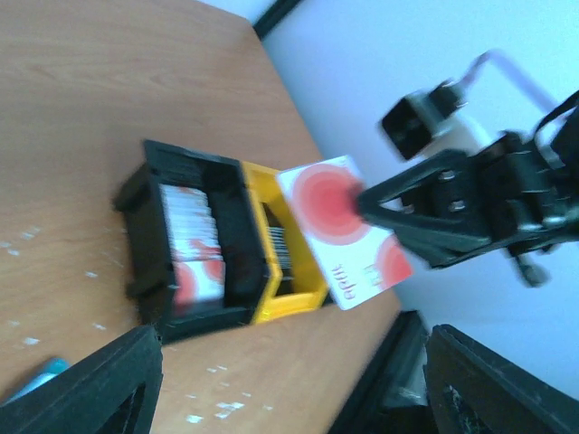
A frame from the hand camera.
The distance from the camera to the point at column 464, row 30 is 24 inches.
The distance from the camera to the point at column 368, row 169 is 30 inches.
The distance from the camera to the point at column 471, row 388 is 3 inches.
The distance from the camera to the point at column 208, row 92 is 22 inches.
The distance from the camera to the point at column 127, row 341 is 3 inches.
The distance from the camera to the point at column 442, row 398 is 3 inches.
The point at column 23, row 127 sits 13 inches from the camera.
